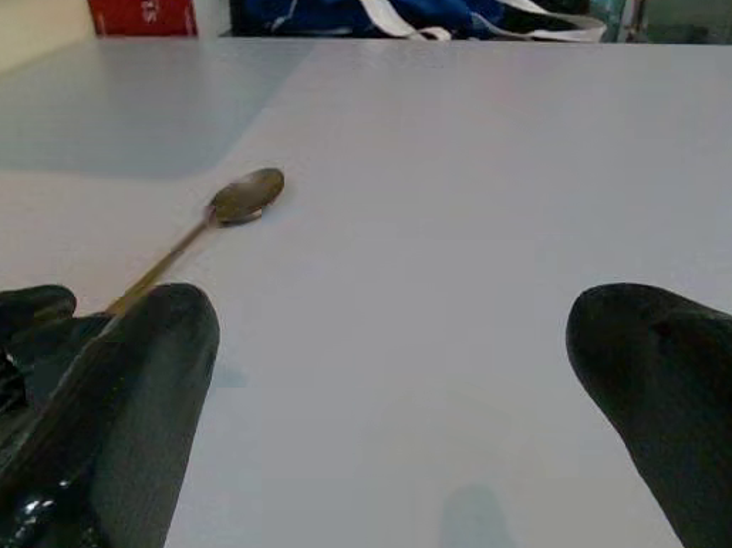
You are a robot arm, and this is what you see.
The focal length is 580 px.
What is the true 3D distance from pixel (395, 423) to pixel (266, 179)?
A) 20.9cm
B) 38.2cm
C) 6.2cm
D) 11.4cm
A
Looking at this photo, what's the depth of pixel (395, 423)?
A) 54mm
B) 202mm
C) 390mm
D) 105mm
B
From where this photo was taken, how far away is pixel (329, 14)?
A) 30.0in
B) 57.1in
A
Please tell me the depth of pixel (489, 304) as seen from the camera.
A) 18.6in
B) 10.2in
B
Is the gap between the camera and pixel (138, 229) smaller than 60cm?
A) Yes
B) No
A
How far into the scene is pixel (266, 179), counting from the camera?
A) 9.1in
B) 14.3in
B
